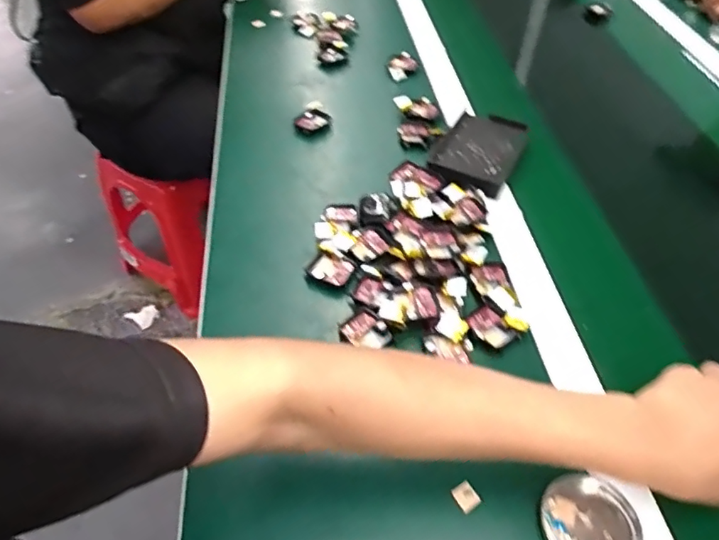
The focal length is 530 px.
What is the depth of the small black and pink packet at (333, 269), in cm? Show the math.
Edges: (309, 263), (351, 277)
True size: about 4.2 cm
Size in the image = sqrt((351 - 309)^2 + (277 - 263)^2) = 44 px
Depth = focal length * true size / size in the image = 530 * 4.2 / 44 = 50.6 cm
